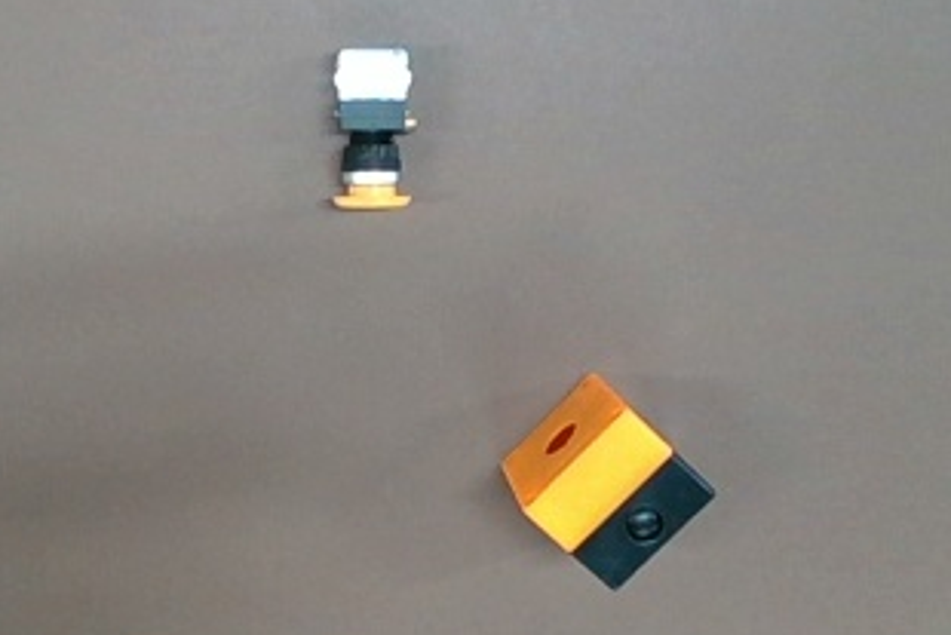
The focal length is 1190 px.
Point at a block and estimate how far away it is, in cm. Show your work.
Pixel: (593, 473)
Opposite edges: (543, 423), (665, 545)
Size in pixels = sqrt((665 - 543)^2 + (545 - 423)^2) = 173 px
Physical size ≈ 8.6 cm
Distance = focal length * physical size / size in pixels = 1190 * 8.6 / 173 = 59.2 cm
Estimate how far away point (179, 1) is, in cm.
58.3
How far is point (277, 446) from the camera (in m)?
0.64
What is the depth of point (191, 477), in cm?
64.5
